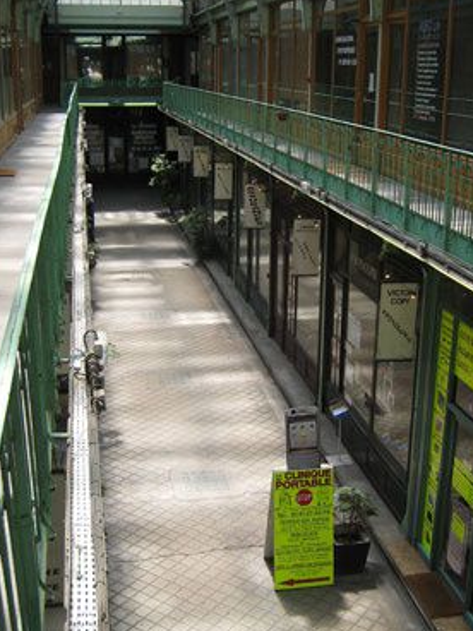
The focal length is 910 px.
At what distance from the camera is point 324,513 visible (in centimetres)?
1059

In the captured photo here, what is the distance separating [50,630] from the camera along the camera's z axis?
3121 millimetres

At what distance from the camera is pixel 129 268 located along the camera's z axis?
2814cm

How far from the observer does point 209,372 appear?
1844 centimetres

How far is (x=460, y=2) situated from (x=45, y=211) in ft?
28.9

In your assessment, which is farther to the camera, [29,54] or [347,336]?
[29,54]

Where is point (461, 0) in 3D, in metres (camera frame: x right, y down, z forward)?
(2.97, -4.14, 12.03)

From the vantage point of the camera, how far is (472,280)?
764 centimetres

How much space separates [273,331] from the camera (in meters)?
20.4

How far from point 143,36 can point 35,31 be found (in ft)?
27.1

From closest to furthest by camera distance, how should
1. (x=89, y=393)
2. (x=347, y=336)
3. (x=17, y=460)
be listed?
(x=17, y=460)
(x=89, y=393)
(x=347, y=336)

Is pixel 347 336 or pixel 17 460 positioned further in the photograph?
pixel 347 336

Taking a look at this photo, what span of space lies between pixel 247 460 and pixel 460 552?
486 cm

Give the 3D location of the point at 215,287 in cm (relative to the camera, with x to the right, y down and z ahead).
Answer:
(-61, -80, 2578)

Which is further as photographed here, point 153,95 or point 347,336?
point 153,95

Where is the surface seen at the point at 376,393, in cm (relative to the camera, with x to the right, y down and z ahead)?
(201, 112, 1300)

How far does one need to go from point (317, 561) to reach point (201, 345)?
32.9 feet

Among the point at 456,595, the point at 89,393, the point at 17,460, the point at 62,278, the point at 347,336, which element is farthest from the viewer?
the point at 347,336

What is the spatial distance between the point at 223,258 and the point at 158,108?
16084mm

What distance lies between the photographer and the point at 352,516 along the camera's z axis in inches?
438

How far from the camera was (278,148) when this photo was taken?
15849 mm

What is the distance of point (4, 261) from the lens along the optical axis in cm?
899

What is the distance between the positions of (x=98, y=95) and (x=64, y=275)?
1401 inches
